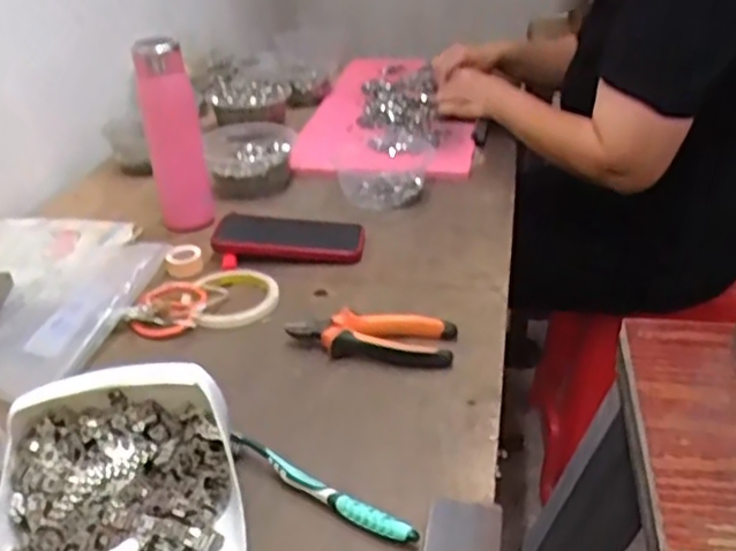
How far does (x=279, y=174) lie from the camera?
39.39 inches

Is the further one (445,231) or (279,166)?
(279,166)

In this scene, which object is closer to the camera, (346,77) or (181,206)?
(181,206)

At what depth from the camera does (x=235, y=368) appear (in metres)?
0.684

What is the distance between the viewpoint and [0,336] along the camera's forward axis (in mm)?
711

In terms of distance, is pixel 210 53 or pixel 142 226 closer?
pixel 142 226

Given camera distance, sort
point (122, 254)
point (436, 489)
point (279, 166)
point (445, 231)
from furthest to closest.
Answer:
point (279, 166) → point (445, 231) → point (122, 254) → point (436, 489)

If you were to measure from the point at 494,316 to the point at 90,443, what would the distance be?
0.388 meters

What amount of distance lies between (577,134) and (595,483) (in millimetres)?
501

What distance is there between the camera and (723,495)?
573 millimetres

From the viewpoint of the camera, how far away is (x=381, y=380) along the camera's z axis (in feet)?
2.132

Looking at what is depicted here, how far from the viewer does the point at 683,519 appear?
555 millimetres

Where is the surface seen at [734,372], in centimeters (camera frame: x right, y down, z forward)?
(33.7, 9.0, 70.4)

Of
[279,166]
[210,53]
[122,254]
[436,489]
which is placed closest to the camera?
[436,489]

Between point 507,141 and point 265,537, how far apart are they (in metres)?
0.807

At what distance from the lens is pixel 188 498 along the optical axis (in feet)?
1.687

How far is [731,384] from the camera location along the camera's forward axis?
0.693 meters

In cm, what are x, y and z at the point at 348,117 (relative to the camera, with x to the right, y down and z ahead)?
(-3.1, -25.8, 124.5)

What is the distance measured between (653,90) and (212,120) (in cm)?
65.9

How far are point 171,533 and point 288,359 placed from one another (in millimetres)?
226

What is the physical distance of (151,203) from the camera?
97.6cm

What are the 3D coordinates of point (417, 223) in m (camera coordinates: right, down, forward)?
(0.059, -0.064, 0.926)

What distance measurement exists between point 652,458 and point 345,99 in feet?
2.880
